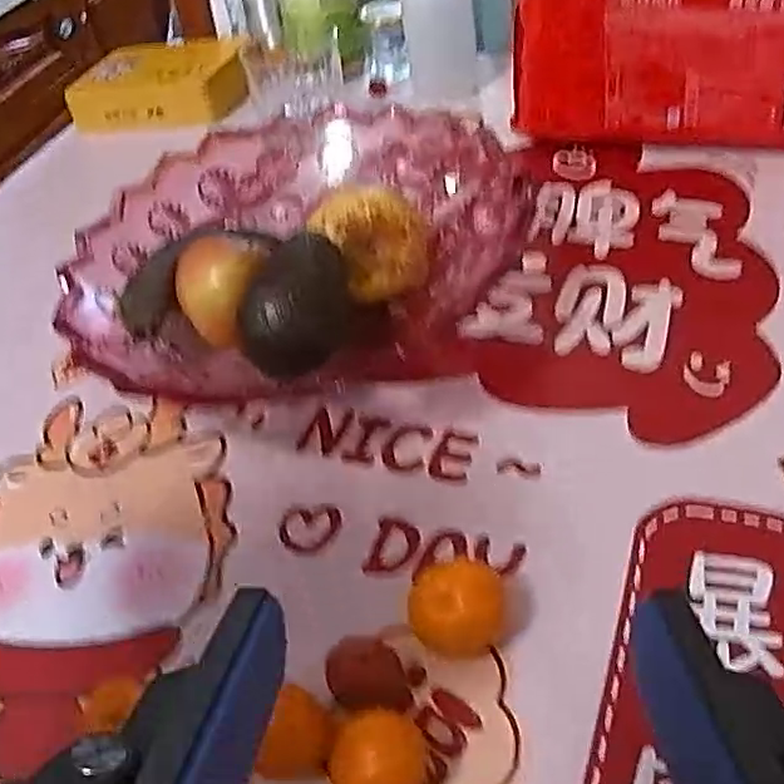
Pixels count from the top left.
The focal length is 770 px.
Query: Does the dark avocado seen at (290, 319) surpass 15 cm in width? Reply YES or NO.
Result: NO
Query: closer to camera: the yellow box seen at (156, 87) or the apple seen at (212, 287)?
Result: the apple
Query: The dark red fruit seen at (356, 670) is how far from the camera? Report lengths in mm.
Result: about 282 mm
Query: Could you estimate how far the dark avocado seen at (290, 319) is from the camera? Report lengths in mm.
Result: about 366 mm
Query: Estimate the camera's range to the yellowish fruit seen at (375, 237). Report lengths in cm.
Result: about 41.5 cm
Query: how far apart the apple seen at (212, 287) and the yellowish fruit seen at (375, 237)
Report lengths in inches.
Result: about 3.7 in
